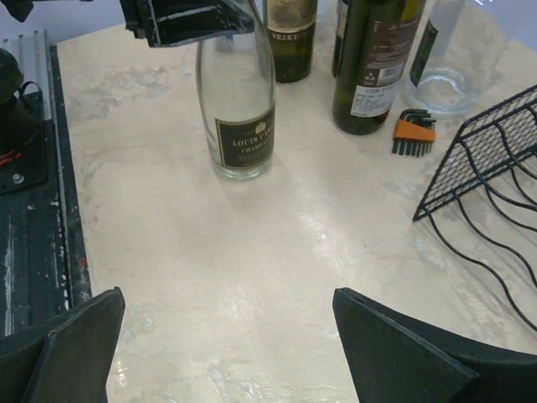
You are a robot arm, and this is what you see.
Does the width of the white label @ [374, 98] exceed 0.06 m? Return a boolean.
false
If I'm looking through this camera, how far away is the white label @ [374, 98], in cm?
The depth is 43.3 cm.
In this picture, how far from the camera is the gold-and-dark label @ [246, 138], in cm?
Depth: 39.7 cm.
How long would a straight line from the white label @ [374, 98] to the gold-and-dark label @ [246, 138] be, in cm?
16.8 cm or so.
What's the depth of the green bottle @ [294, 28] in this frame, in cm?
Maybe 48.3 cm.
